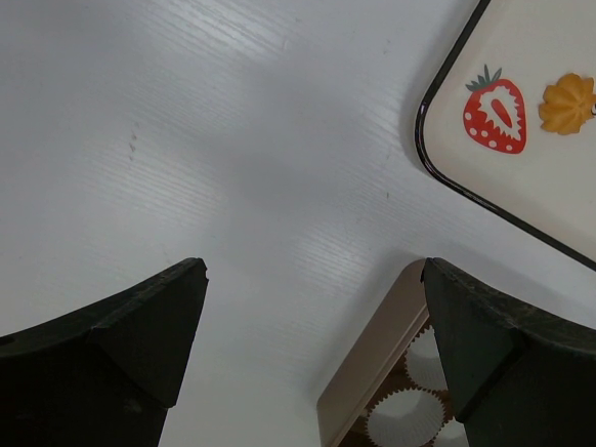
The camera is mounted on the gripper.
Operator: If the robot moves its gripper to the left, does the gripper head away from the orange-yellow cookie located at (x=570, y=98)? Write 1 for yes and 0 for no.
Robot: 1
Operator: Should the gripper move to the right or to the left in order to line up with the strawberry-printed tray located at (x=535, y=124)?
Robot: Right
